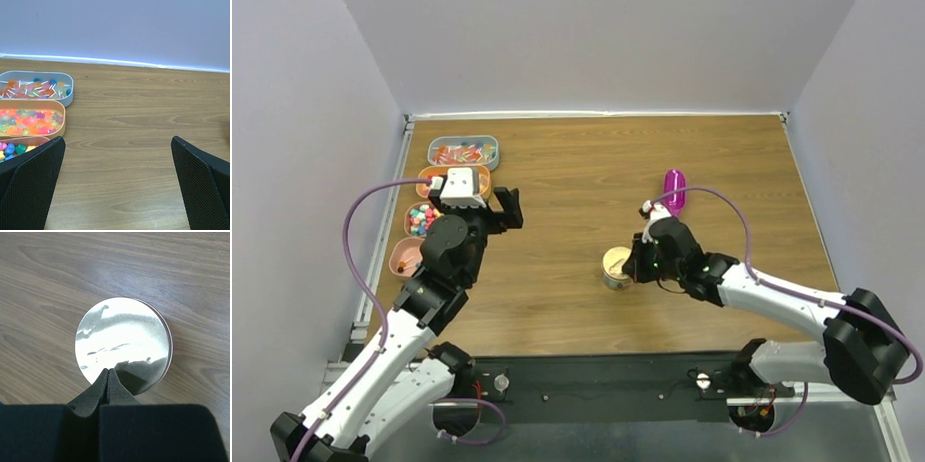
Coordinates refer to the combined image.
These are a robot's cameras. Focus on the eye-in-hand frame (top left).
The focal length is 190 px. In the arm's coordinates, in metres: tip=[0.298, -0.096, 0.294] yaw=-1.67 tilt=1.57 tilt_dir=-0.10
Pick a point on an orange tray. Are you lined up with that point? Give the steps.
Orange tray: at (63, 127)
Going straight down, the gripper lands at: (96, 217)
Gap right in the image: about -0.096 m
Gap up in the image: about 0.175 m
Image right, in the arm's axes = (cos(yaw), sin(yaw)) = (cos(-1.67), sin(-1.67)) = (-0.099, -0.995)
Image up, in the arm's axes = (-sin(yaw), cos(yaw)) = (0.995, -0.099)
Move = gap right * image right + gap up * image up = -0.096 * (-0.099, -0.995) + 0.175 * (0.995, -0.099) = (0.184, 0.078) m
Target = tip + move = (0.298, -0.096) + (0.184, 0.078) = (0.482, -0.018) m
Length of the move = sqrt(0.184^2 + 0.078^2) = 0.200 m
Lined up (within 0.02 m)? 0.200 >= 0.02, so no
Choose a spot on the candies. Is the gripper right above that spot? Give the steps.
Candies: at (23, 123)
Going straight down, the gripper lands at: (96, 217)
Gap right in the image: about -0.191 m
Gap up in the image: about 0.187 m
Image right, in the arm's axes = (cos(yaw), sin(yaw)) = (cos(-1.67), sin(-1.67)) = (-0.099, -0.995)
Image up, in the arm's axes = (-sin(yaw), cos(yaw)) = (0.995, -0.099)
Move = gap right * image right + gap up * image up = -0.191 * (-0.099, -0.995) + 0.187 * (0.995, -0.099) = (0.205, 0.172) m
Target = tip + move = (0.298, -0.096) + (0.205, 0.172) = (0.503, 0.076) m
Length of the move = sqrt(0.205^2 + 0.172^2) = 0.268 m
Lined up (within 0.02 m)? 0.268 >= 0.02, so no
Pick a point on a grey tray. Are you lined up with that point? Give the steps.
Grey tray: at (68, 98)
Going straight down, the gripper lands at: (96, 217)
Gap right in the image: about -0.100 m
Gap up in the image: about 0.268 m
Image right, in the arm's axes = (cos(yaw), sin(yaw)) = (cos(-1.67), sin(-1.67)) = (-0.099, -0.995)
Image up, in the arm's axes = (-sin(yaw), cos(yaw)) = (0.995, -0.099)
Move = gap right * image right + gap up * image up = -0.100 * (-0.099, -0.995) + 0.268 * (0.995, -0.099) = (0.277, 0.073) m
Target = tip + move = (0.298, -0.096) + (0.277, 0.073) = (0.575, -0.023) m
Length of the move = sqrt(0.277^2 + 0.073^2) = 0.286 m
Lined up (within 0.02 m)? 0.286 >= 0.02, so no
